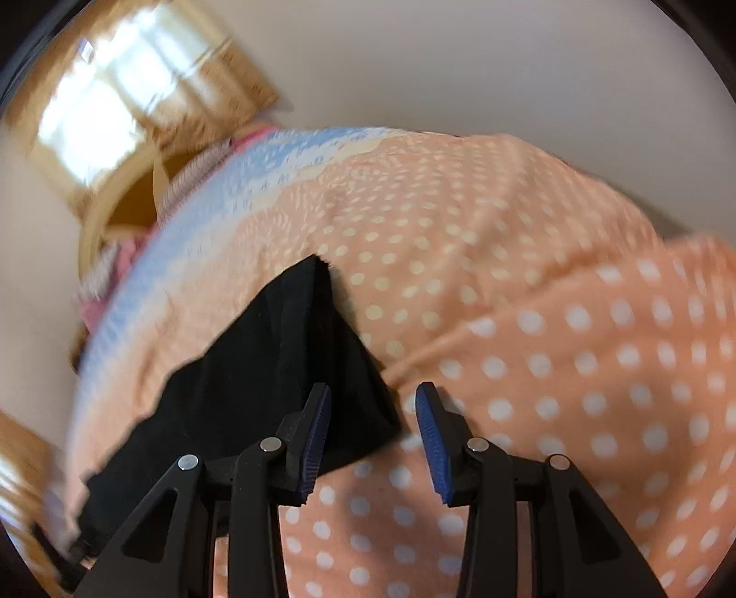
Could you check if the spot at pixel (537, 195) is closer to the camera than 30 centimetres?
Yes.
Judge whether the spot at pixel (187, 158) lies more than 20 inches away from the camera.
Yes.
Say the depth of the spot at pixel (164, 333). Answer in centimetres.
~34.4 centimetres.
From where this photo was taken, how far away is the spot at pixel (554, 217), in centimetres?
~15.0 centimetres.
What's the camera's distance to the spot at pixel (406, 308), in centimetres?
~14.8 centimetres.
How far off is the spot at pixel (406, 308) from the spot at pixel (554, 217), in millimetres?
~117 millimetres.
